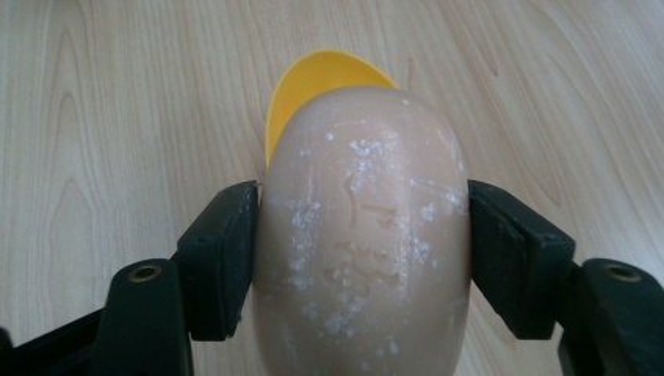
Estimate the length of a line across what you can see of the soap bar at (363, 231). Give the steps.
Actual size ≈ 5.1 cm
Opposite edges: (257, 231), (469, 231)
Size in the image = 469 − 257 = 212 px
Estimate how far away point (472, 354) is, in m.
0.183
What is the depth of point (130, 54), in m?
0.223
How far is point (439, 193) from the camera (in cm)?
7.9
